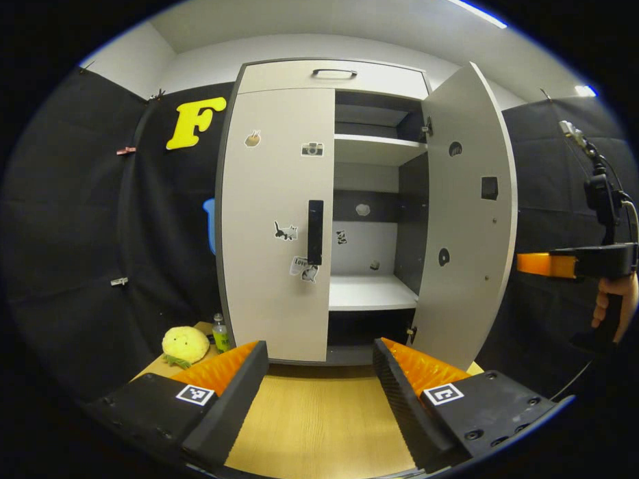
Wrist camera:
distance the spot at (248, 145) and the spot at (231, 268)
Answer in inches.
about 13.1 in
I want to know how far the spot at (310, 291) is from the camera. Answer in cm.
about 49.0 cm
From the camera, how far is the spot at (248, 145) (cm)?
about 44.6 cm
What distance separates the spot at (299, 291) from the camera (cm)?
about 49.1 cm
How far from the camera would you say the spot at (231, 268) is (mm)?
about 487 mm
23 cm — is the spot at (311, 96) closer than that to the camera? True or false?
false
